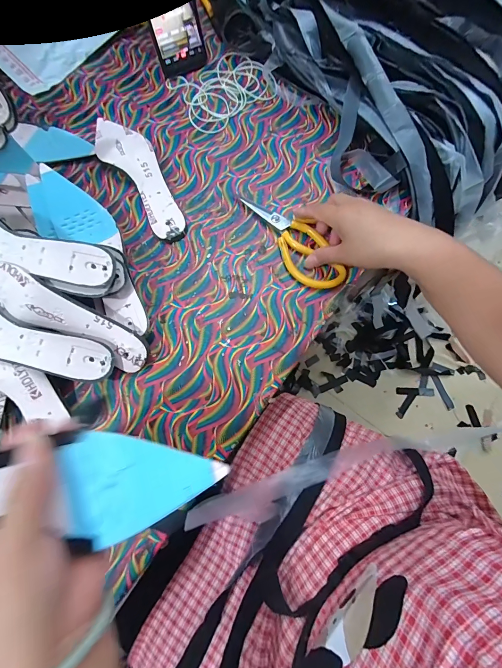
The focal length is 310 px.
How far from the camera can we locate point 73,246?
334 millimetres

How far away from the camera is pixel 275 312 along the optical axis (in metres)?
0.385

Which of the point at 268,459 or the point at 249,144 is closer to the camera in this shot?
the point at 268,459

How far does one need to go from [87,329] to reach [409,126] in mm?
474

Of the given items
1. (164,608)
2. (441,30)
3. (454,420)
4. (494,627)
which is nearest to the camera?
(494,627)

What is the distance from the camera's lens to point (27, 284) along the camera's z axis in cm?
31.8

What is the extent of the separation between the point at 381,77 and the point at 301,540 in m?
0.604

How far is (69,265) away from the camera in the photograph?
1.088 feet

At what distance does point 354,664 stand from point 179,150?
1.904 feet

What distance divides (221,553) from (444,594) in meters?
0.310

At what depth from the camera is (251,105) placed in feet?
1.594

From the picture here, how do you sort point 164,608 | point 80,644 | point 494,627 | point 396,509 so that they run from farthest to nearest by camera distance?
point 164,608, point 396,509, point 80,644, point 494,627

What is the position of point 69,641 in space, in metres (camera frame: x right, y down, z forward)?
(-0.103, 0.174, 0.173)

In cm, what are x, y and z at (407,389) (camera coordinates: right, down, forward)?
(52.3, 18.5, 102.6)

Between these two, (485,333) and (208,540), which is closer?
(485,333)

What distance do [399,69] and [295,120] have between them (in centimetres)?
15.3

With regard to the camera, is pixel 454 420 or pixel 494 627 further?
pixel 454 420

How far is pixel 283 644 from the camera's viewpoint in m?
0.304

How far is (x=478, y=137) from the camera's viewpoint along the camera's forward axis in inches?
16.58

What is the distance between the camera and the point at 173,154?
459 mm

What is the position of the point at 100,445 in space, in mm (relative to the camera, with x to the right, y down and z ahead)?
(-102, 76, 208)

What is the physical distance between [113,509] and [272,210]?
38.4 cm

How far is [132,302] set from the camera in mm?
367
